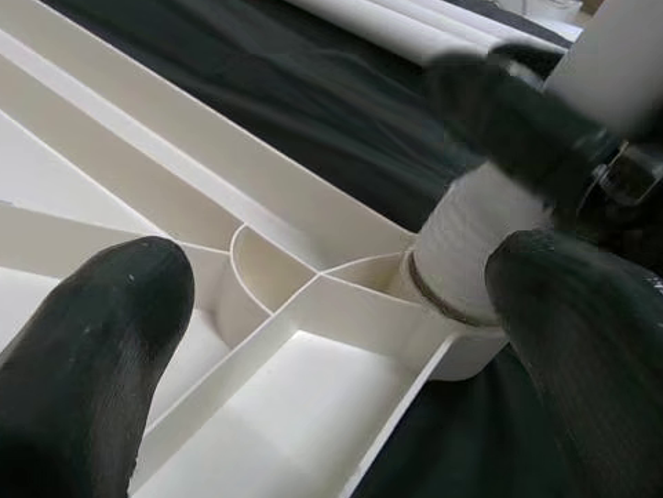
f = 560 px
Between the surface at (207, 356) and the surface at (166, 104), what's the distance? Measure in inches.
6 inches
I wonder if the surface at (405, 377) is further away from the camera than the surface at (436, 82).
Yes
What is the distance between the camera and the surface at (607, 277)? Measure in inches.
3 inches
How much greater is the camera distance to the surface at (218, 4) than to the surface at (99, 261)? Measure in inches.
15 inches
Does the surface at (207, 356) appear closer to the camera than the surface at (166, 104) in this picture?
Yes
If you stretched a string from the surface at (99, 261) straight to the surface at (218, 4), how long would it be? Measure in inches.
17 inches
